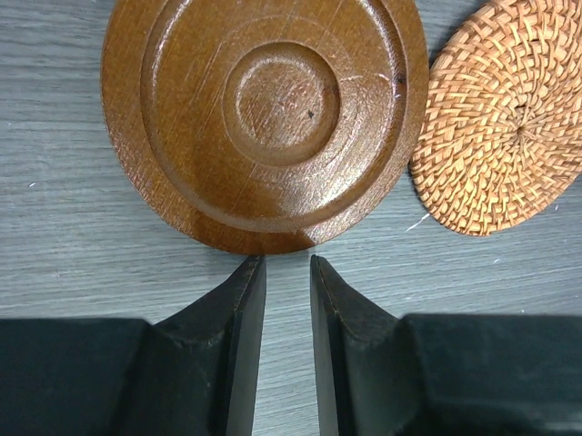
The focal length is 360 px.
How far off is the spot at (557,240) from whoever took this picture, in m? 0.202 m.
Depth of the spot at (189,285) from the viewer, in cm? 14.6 cm.
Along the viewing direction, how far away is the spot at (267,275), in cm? 15.5 cm.
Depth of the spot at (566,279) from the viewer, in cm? 22.0 cm.
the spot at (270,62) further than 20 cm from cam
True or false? False.
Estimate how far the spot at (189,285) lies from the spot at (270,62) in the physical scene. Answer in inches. 3.6 in.
